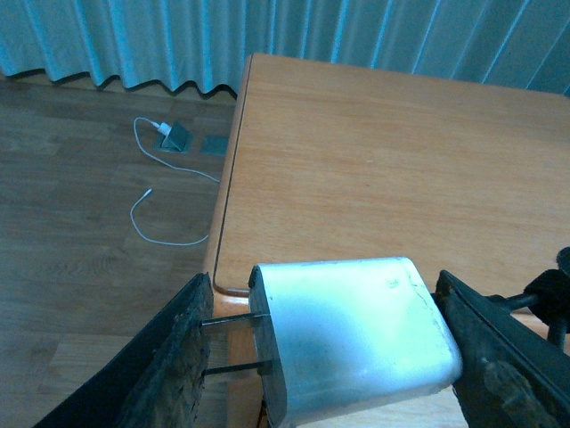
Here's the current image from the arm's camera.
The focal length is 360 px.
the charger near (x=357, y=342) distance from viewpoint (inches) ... 3.2
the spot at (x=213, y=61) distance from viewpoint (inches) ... 52.8
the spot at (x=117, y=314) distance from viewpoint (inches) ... 28.8
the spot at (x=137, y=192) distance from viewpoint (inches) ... 39.0
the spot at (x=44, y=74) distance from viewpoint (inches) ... 54.3
